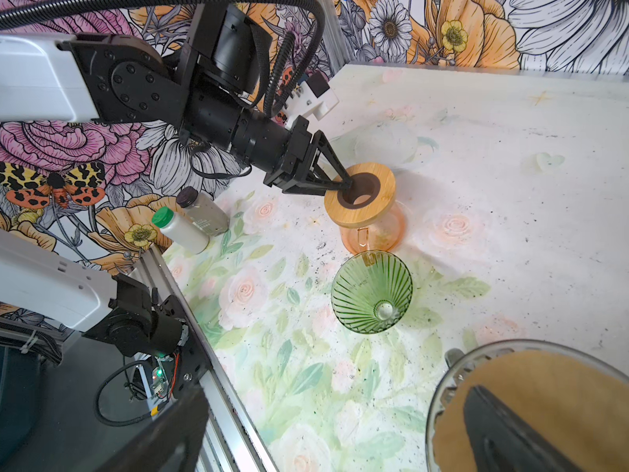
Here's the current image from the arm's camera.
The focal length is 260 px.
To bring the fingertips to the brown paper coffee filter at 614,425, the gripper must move 0.128 m right, 0.032 m down and 0.010 m forward.
